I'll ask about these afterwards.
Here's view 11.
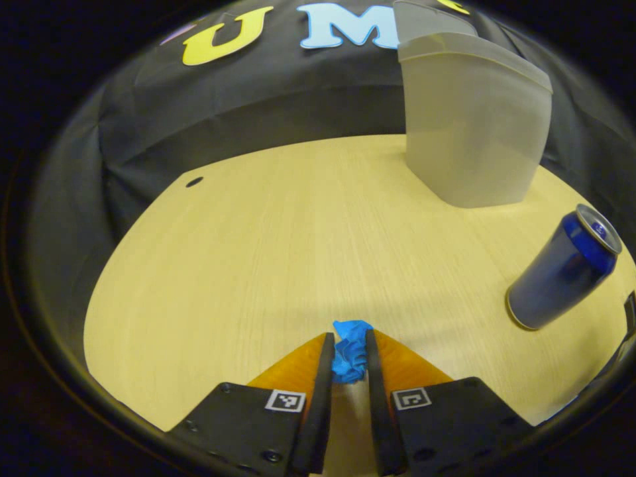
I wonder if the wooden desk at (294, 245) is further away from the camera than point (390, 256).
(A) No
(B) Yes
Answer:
(B) Yes
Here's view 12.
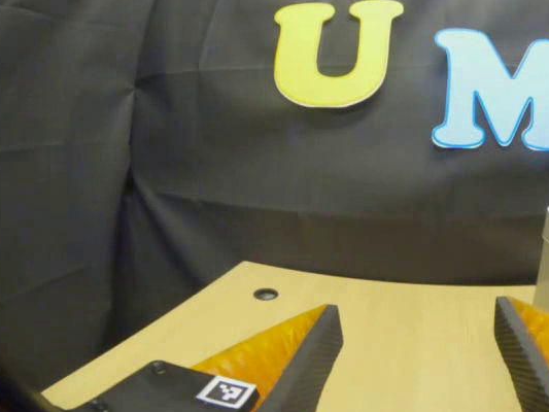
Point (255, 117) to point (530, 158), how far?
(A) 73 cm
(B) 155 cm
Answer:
(A) 73 cm
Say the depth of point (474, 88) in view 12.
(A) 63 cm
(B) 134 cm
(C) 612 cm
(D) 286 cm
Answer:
(A) 63 cm
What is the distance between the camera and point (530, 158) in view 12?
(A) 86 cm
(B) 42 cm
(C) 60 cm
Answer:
(C) 60 cm
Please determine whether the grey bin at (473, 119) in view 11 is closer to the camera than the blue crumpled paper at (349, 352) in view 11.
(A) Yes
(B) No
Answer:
(B) No
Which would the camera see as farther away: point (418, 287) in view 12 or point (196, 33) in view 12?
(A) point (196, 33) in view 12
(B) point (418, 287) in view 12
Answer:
(A) point (196, 33) in view 12
